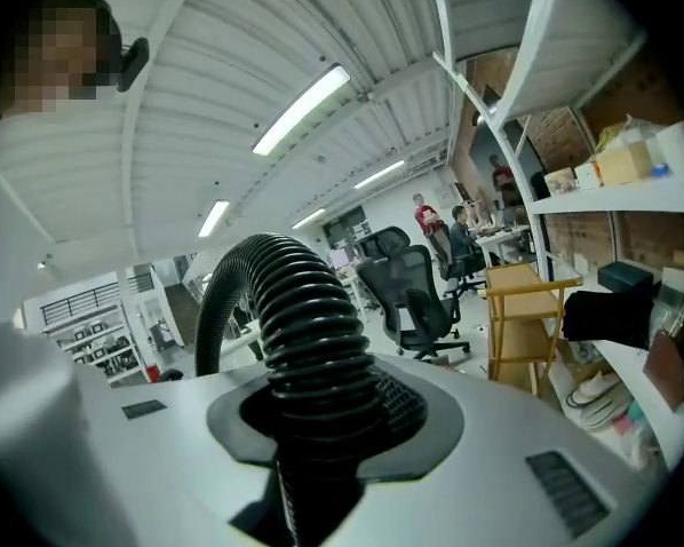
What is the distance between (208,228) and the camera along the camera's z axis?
8.461 feet

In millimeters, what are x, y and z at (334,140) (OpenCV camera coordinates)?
(-107, -2149, 2368)

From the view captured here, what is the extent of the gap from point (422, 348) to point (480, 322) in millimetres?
963

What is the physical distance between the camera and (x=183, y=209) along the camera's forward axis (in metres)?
2.248

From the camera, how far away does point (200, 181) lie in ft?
6.279

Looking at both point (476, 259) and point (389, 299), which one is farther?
point (476, 259)

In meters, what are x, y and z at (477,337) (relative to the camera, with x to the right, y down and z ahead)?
(1.253, 0.590, 1.324)

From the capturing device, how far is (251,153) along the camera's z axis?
6.389 feet

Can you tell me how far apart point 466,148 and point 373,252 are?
129.24 inches

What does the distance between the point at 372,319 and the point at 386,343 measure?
0.870m

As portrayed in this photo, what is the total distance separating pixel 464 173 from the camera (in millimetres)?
3107

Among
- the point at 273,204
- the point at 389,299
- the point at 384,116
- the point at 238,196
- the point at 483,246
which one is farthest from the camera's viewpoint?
the point at 273,204

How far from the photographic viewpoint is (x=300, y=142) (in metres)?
2.085

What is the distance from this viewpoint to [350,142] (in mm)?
2570

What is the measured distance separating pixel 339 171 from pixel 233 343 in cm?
368.7

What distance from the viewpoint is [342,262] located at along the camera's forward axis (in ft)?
10.969

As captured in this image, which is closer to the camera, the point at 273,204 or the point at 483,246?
the point at 483,246
